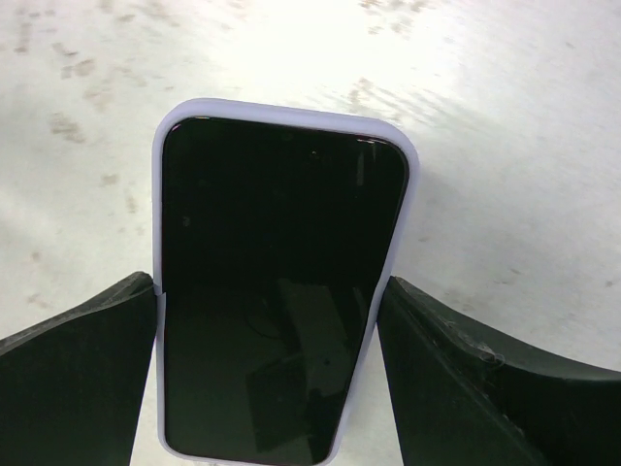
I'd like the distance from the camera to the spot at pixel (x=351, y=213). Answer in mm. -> 123
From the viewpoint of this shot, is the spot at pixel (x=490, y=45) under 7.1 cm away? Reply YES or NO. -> NO
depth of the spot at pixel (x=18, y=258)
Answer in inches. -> 8.8
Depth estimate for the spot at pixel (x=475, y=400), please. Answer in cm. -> 7.8
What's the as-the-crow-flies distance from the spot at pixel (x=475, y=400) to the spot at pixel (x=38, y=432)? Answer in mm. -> 76
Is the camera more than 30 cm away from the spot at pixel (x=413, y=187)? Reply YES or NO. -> NO
